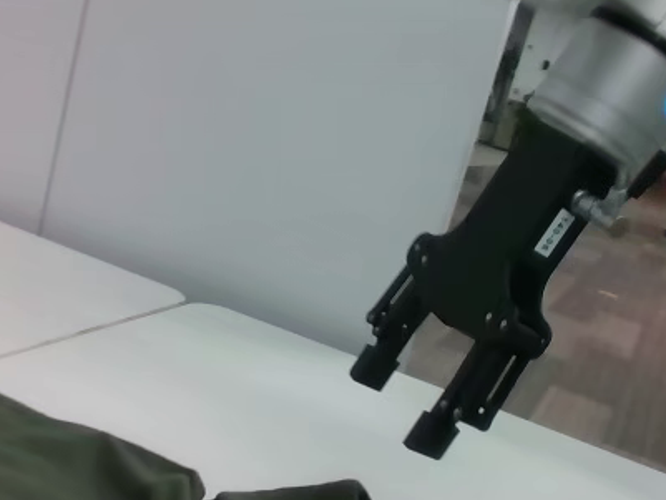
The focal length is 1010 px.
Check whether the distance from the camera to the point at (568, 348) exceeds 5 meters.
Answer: no
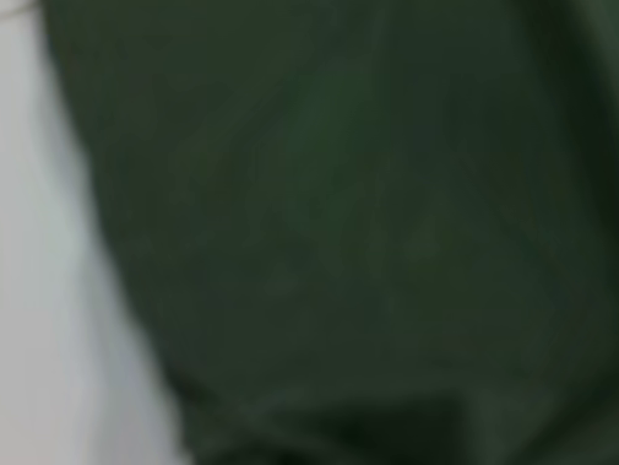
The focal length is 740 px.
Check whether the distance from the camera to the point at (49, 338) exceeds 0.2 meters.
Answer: yes
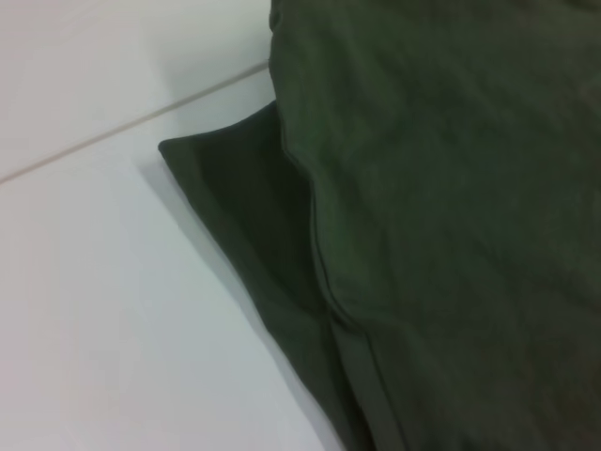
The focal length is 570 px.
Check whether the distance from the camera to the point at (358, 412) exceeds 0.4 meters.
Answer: no
